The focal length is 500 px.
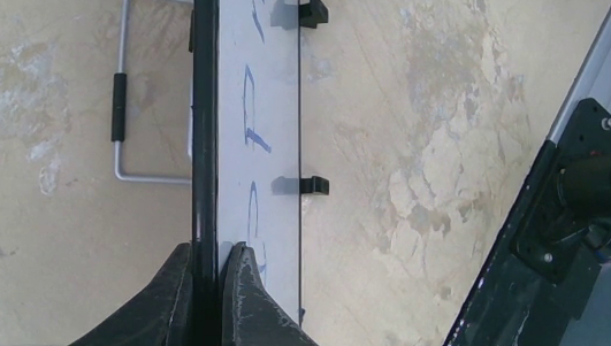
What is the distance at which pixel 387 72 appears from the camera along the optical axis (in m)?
0.481

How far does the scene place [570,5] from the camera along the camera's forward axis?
59.3 cm

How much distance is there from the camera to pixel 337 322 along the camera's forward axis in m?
0.438

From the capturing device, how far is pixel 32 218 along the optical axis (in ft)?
1.109

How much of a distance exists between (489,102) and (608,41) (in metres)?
0.193

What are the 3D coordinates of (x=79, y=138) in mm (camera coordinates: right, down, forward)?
(-172, -26, 357)

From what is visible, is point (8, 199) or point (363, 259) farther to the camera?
point (363, 259)

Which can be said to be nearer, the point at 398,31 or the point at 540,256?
the point at 398,31

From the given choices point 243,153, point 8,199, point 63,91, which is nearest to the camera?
point 243,153

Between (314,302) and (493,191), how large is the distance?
0.223m

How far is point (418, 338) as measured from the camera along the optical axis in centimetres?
47.3

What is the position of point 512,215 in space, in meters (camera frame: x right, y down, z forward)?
(0.206, 0.043, 0.528)

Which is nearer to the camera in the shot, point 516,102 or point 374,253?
point 374,253

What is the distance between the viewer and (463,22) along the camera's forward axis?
1.725ft

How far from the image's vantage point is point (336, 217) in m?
0.446

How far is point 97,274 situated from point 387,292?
255 millimetres

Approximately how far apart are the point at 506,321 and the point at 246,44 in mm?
454

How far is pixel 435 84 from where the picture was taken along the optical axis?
50.4 centimetres

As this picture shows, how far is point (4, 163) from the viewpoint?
0.333 meters

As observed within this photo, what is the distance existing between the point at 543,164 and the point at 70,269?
1.548 feet

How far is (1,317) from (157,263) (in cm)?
11.6

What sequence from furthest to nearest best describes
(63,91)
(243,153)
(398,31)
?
(398,31) > (63,91) > (243,153)

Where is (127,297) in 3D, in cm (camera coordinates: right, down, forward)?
(-13.7, 9.5, 36.3)
